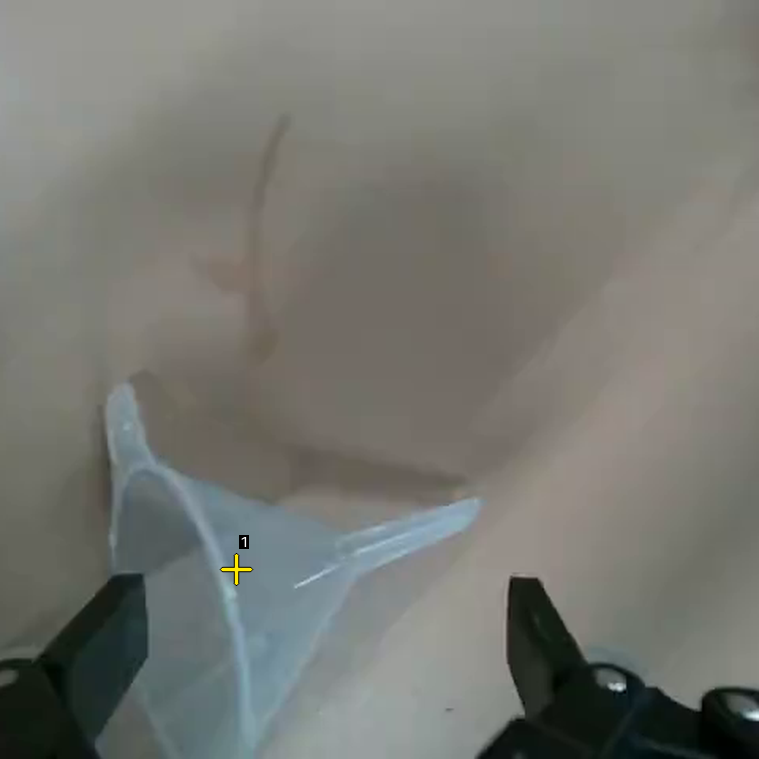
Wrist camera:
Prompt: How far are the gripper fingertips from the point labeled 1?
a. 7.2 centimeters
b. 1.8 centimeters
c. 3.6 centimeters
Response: a

